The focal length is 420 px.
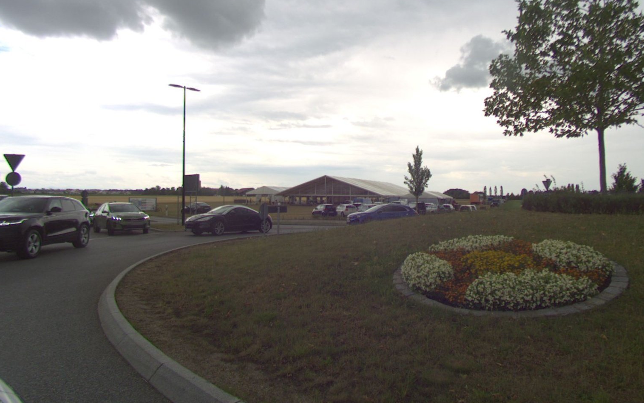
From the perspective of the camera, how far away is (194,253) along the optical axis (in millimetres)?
11685

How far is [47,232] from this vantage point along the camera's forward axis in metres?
12.1

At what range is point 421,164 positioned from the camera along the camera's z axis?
1258 inches

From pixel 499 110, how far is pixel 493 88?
2.02ft

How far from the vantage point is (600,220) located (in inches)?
333

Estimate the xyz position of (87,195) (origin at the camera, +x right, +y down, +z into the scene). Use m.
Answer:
(-19.50, -0.55, 36.17)

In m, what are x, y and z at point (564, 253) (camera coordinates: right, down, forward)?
(3.02, 0.63, 5.18)

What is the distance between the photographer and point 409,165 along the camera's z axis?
107ft

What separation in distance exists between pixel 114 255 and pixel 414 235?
880 centimetres

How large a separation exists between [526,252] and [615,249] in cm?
128

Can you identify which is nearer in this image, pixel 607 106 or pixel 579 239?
pixel 579 239

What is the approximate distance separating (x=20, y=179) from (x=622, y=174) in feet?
166

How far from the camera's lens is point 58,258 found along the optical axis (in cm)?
1187

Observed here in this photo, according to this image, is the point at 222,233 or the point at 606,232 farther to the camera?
the point at 222,233

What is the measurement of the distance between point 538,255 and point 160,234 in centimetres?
1988

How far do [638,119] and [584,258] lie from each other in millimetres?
7390

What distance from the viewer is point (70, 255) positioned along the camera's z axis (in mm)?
12780

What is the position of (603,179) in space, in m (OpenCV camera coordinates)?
(7.62, -0.58, 11.15)

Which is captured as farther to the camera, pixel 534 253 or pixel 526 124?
pixel 526 124

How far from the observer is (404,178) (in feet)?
105

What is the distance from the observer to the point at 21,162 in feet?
62.8

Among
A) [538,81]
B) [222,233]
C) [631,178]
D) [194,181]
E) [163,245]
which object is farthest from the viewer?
[631,178]

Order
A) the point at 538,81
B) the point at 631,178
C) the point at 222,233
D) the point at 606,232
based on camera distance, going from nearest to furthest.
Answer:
the point at 606,232 < the point at 538,81 < the point at 222,233 < the point at 631,178
